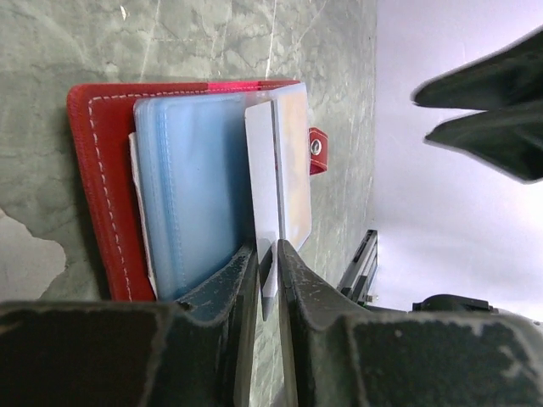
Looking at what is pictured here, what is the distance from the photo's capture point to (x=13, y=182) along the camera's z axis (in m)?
0.067

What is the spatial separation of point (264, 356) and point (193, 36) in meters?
0.162

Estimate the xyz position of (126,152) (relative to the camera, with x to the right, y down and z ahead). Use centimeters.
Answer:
(-3.6, -1.3, 8.3)

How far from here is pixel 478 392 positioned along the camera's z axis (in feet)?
0.096

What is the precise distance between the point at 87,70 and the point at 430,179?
0.630m

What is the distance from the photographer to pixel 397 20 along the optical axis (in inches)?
22.97

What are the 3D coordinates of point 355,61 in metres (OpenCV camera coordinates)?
(0.100, -0.171, 0.393)

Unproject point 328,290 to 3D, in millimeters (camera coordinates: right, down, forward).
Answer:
(15, 22, 87)

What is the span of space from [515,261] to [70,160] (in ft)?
2.305

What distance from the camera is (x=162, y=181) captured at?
0.286 ft

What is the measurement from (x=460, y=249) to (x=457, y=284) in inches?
2.77

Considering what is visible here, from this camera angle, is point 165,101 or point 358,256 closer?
point 165,101

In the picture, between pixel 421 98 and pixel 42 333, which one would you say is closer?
pixel 42 333

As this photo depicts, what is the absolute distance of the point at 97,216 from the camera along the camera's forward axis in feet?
0.257

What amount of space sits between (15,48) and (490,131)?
0.181 m

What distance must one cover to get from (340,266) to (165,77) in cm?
30.6

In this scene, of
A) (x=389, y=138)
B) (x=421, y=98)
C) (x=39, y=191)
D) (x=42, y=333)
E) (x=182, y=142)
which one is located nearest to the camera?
(x=42, y=333)

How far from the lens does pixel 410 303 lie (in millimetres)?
676

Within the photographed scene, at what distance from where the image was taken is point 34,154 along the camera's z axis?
7.0 centimetres

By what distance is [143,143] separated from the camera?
0.082 meters

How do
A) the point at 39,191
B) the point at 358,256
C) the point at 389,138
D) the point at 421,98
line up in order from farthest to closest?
the point at 389,138
the point at 358,256
the point at 421,98
the point at 39,191

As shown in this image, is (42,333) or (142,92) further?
(142,92)

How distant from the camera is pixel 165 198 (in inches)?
3.49
